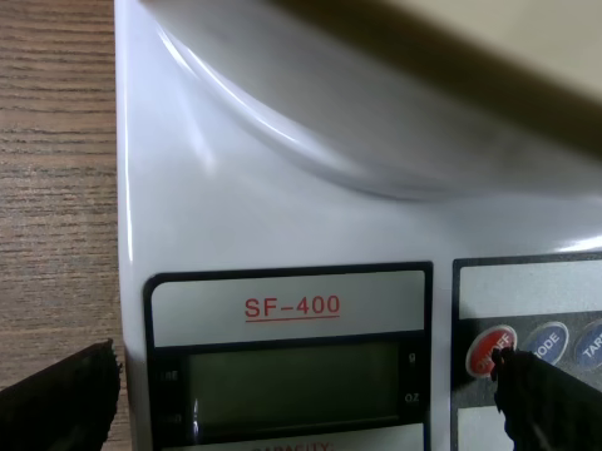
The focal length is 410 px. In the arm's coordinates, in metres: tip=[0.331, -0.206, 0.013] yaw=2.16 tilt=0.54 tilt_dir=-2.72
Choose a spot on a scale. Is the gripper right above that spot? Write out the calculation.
Scale: pixel (325, 300)
Where the gripper would land: (312, 368)
Gap right in the image ≈ 0.003 m
Gap up in the image ≈ 0.016 m
Image right, in the arm's axes = (cos(yaw), sin(yaw)) = (cos(2.16), sin(2.16)) = (-0.556, 0.831)
Image up, in the arm's axes = (-sin(yaw), cos(yaw)) = (-0.831, -0.556)
Move = gap right × image right + gap up × image up = 0.003 × (-0.556, 0.831) + 0.016 × (-0.831, -0.556) = (-0.015, -0.006) m
Target = tip + move = (0.331, -0.206) + (-0.015, -0.006) = (0.316, -0.212) m
Length of the move = √((-0.015)² + (-0.006)²) = 0.016 m
Lined up (within 0.02 m)? 0.016 < 0.02, so yes
